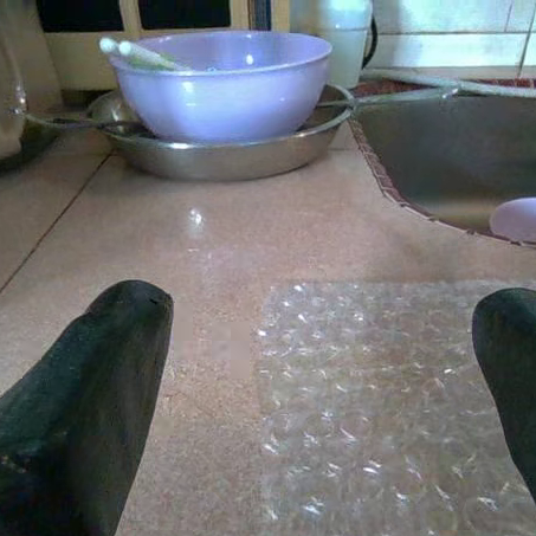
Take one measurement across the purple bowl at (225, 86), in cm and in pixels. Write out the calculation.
Actual size ≈ 12.1 cm
Opposite edges: (121, 86), (322, 86)
Size in pixels = 322 − 121 = 201 px
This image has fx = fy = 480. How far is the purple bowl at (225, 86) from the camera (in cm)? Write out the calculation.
Distance = focal length × actual size / size in pixels = 480 × 12.1 / 201 = 28.9 cm
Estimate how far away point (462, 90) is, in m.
0.486
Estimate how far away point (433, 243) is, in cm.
23.5
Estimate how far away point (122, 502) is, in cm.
7.6
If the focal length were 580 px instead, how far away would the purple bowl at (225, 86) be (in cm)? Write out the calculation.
Distance = focal length × actual size / size in pixels = 580 × 12.1 / 201 = 34.9 cm
